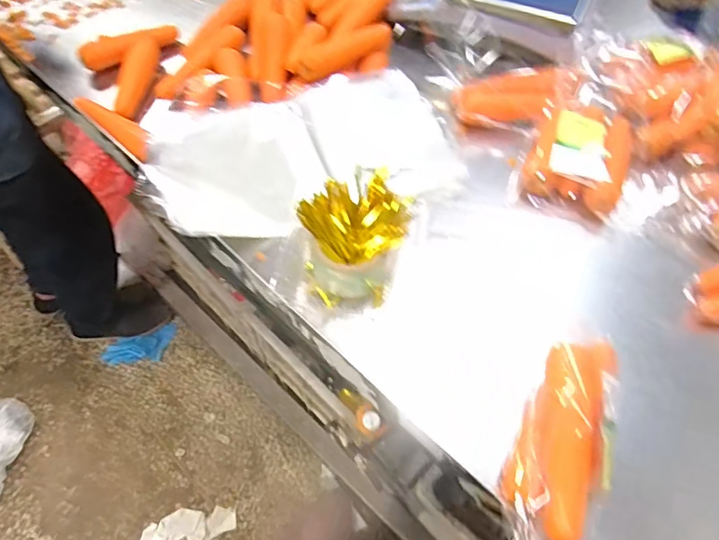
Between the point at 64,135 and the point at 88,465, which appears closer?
the point at 88,465

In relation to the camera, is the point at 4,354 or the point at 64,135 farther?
the point at 64,135

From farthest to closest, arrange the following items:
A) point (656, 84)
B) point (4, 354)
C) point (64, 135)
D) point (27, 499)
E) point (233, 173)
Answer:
point (64, 135)
point (4, 354)
point (27, 499)
point (656, 84)
point (233, 173)

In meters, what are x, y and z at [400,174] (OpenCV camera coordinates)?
(0.056, -0.130, 0.693)

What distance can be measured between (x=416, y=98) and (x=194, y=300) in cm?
99.2

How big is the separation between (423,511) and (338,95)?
0.713 m

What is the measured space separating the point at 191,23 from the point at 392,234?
24.24 inches

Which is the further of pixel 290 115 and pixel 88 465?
pixel 88 465

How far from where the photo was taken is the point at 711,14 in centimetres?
76.0

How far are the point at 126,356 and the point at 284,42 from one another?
105.7 cm

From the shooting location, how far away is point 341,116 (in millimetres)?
731

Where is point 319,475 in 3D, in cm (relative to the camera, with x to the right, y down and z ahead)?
(-10.2, 52.8, 130.9)

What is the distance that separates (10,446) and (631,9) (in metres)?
1.621

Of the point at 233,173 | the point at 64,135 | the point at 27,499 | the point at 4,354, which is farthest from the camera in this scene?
the point at 64,135

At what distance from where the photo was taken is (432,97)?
88.6cm

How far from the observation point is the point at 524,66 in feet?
2.527

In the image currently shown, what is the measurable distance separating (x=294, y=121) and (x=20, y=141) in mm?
501

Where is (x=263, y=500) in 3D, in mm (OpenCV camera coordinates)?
(-241, 578, 1276)

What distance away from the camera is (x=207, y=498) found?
4.162 feet

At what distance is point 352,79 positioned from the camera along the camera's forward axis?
76.4 centimetres

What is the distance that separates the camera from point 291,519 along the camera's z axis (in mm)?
1258

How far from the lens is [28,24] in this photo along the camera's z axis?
0.861m

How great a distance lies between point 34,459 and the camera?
128.4 centimetres
